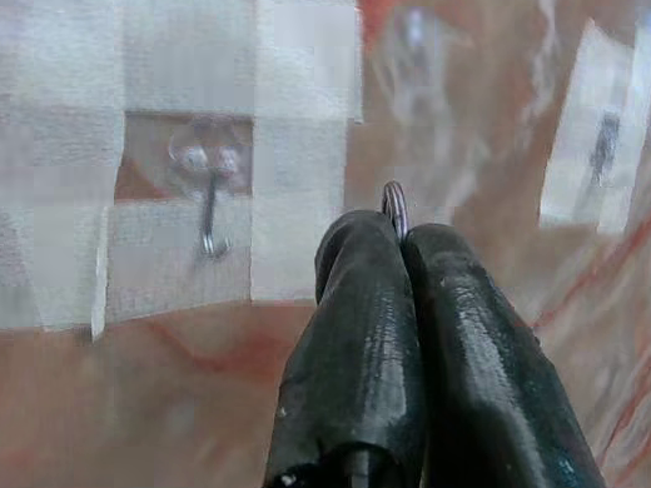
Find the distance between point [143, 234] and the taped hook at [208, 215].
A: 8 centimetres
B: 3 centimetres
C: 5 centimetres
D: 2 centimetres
D
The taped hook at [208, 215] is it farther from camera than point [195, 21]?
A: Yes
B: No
A
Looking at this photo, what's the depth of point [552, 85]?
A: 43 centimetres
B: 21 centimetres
B
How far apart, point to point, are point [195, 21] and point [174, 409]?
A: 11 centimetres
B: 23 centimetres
A
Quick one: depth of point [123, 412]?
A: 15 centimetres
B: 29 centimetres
A
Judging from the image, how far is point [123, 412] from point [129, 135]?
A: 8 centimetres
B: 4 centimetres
A
